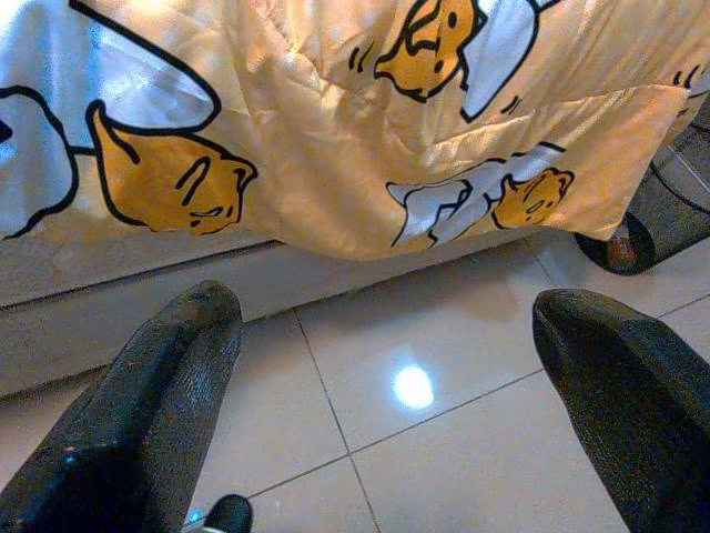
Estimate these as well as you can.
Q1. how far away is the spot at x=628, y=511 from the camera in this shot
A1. approx. 0.074 metres

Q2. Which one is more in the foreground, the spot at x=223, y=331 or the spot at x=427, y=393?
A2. the spot at x=223, y=331

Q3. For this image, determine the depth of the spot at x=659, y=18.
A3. approx. 0.477 metres

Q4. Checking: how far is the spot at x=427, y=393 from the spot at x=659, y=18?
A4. approx. 0.609 metres

